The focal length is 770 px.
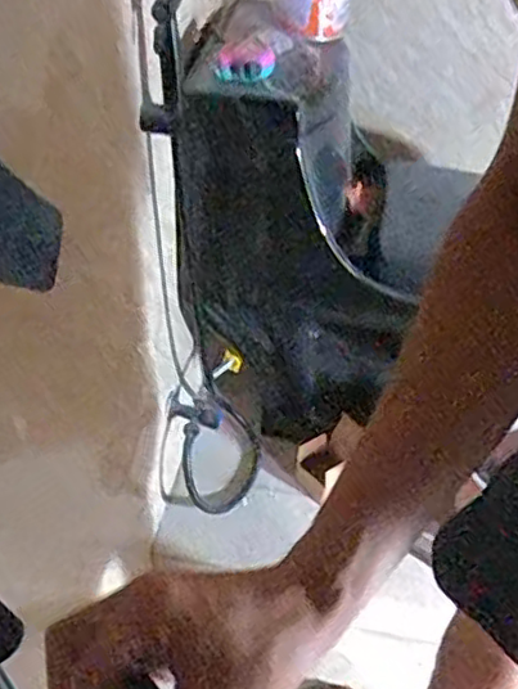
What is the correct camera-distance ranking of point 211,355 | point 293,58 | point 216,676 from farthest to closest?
point 211,355 > point 293,58 > point 216,676

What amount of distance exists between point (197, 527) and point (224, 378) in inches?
9.75

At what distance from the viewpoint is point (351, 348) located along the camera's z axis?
4.313ft

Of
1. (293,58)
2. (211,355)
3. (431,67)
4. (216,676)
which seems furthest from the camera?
(431,67)

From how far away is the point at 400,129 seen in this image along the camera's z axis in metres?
1.384

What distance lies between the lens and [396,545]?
355mm

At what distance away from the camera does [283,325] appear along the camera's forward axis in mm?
1269

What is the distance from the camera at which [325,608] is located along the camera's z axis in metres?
0.335

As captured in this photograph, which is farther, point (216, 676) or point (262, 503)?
point (262, 503)

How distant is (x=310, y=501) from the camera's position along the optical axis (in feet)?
4.235

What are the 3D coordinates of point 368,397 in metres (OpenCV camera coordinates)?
(0.190, 0.094, 1.335)

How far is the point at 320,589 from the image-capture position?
0.339 meters

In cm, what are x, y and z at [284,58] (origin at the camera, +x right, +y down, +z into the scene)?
(3.4, -37.5, 105.3)

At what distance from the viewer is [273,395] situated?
1.298m

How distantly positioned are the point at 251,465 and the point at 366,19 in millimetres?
763

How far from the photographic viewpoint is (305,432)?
4.321ft

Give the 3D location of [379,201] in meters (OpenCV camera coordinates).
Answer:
(0.192, -0.225, 1.243)

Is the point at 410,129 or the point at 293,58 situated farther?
the point at 410,129

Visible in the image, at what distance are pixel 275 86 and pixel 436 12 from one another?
0.514 metres

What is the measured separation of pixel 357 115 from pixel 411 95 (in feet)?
0.327

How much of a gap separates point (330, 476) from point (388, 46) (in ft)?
2.372

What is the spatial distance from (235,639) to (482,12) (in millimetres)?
1288
